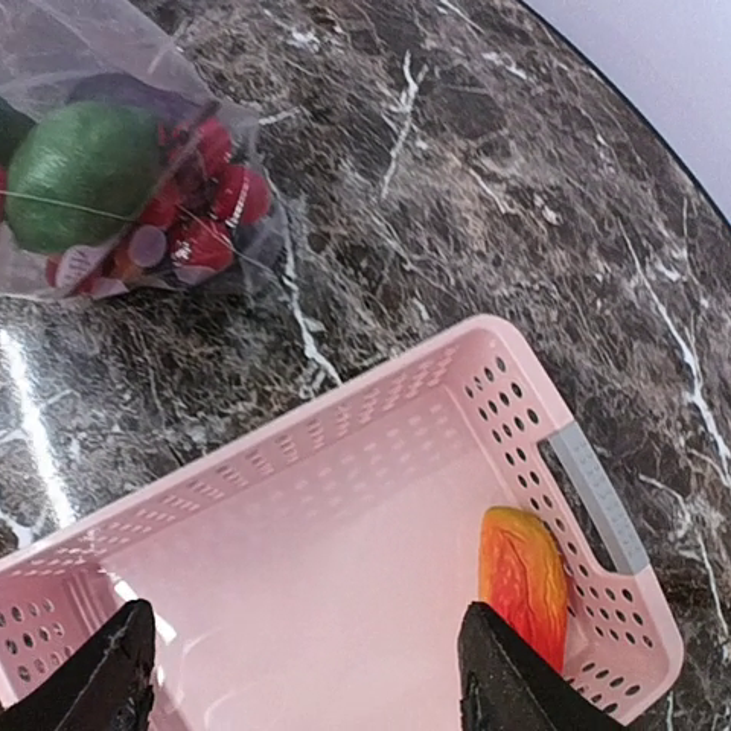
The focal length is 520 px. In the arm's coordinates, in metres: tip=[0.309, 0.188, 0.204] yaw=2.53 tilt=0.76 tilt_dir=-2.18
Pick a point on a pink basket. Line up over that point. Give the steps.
Pink basket: at (305, 559)
Spot straight below the gripper: (309, 566)
Offset right in the image ~ -0.002 m
Offset up in the image ~ 0.003 m
Image right, in the arm's axes = (cos(yaw), sin(yaw)) = (cos(2.53), sin(2.53)) = (-0.819, 0.574)
Image up, in the arm's axes = (-sin(yaw), cos(yaw)) = (-0.574, -0.819)
Move = offset right * image right + offset up * image up = -0.002 * (-0.819, 0.574) + 0.003 * (-0.574, -0.819) = (0.000, -0.004) m
Goal = tip + move = (0.309, 0.188) + (0.000, -0.004) = (0.309, 0.184) m
Distance to move = sqrt(0.000**2 + (-0.004)**2) = 0.004 m
Lined up before the move (within 0.02 m)? 0.004 < 0.02, so yes
